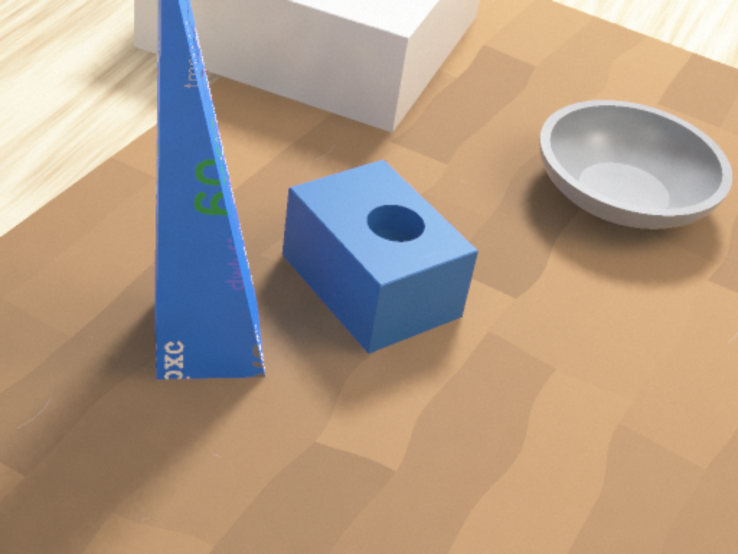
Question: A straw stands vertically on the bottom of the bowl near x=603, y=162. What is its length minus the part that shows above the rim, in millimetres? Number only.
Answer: 20

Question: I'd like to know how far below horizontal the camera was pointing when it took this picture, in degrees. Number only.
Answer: 41

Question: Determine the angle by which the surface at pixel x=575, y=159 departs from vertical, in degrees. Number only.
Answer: 59

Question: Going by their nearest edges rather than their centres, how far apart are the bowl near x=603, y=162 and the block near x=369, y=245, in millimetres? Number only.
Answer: 75

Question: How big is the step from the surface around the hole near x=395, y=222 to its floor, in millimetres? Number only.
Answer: 13

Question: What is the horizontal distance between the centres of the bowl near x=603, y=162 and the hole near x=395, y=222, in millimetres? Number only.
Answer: 139

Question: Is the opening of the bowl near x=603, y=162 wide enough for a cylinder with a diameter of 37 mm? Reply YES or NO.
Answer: YES

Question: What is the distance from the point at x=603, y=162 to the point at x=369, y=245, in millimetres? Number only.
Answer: 167

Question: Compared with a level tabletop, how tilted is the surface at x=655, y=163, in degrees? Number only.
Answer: 31

